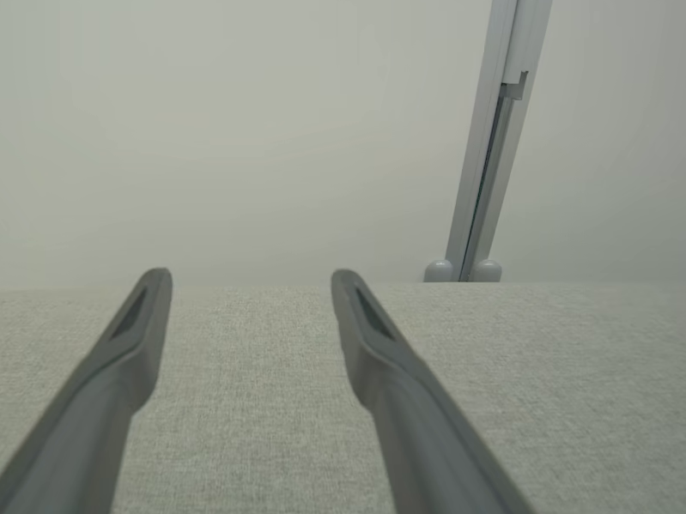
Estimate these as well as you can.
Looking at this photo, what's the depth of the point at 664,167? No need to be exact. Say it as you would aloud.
Sixty-four centimetres

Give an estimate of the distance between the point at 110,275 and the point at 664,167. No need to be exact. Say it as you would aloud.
Eighty-one centimetres

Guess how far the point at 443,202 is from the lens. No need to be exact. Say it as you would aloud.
Sixty-two centimetres

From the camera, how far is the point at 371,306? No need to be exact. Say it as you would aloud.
Nine centimetres

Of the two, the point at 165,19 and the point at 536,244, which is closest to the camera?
The point at 165,19

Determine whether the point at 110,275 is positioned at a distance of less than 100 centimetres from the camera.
Yes

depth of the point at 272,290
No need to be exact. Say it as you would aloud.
Thirty-three centimetres

